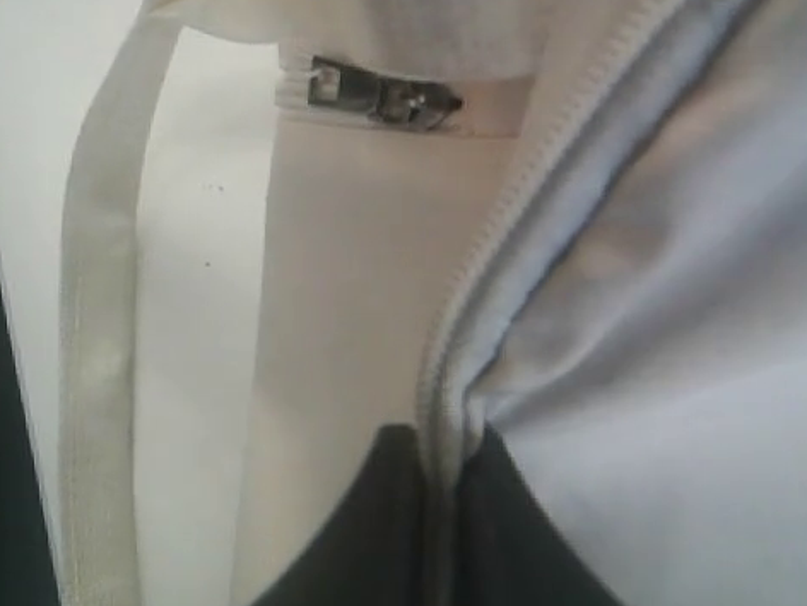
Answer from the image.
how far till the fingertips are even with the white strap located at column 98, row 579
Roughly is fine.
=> 10 cm along the approach axis.
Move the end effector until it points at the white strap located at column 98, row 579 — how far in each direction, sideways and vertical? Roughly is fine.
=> The offset is 10 cm to the left and 9 cm down.
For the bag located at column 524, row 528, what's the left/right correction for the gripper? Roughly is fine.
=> Close to 1 cm to the right.
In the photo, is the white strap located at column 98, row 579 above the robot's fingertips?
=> No.
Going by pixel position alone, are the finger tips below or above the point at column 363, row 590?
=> The finger tips appear above the point at column 363, row 590 in the image.
